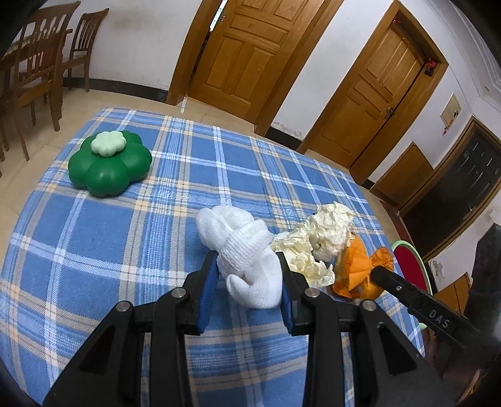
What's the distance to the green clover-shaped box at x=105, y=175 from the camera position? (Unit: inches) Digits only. 5.4
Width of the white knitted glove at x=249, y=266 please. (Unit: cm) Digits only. 3.6
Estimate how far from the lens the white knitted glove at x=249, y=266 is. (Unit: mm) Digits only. 100
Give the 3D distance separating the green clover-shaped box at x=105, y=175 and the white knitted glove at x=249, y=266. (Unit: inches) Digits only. 5.8
